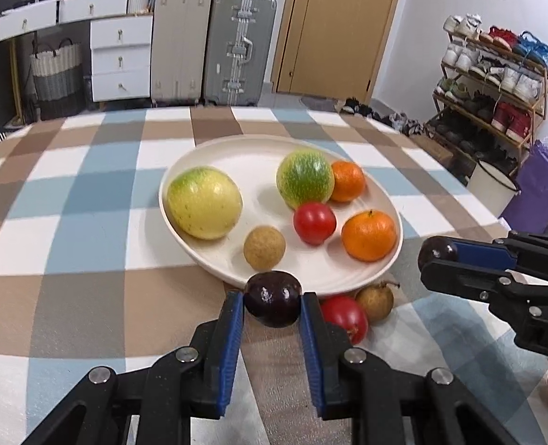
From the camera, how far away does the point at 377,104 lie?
2282 millimetres

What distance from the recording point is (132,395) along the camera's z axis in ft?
0.208

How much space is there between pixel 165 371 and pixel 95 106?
1.837 meters

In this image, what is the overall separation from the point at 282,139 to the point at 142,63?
4.684 ft

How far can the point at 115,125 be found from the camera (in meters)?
0.333

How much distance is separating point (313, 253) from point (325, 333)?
125mm

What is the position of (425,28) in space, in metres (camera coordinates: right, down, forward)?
(1.140, -1.455, 1.591)

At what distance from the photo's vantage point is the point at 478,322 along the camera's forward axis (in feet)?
0.617

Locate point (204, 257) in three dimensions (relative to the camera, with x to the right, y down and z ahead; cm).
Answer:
(-4.6, 2.3, 18.8)

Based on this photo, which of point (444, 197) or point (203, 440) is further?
point (444, 197)

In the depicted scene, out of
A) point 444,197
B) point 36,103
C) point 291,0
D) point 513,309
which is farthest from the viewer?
point 291,0

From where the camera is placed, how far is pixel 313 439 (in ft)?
0.381

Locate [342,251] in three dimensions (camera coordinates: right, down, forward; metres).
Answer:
(0.053, 0.022, 0.221)

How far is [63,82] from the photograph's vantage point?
3.780ft

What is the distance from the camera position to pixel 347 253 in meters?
0.220

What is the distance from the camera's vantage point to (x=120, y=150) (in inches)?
11.23

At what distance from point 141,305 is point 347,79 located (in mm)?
2482

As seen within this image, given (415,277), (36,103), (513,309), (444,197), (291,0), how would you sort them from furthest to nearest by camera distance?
(291,0) → (36,103) → (444,197) → (415,277) → (513,309)

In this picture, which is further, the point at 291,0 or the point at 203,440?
the point at 291,0

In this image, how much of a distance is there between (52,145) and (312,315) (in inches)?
14.27

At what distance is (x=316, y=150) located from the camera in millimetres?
299

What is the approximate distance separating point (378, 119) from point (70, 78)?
1.924 metres

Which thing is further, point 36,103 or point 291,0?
point 291,0
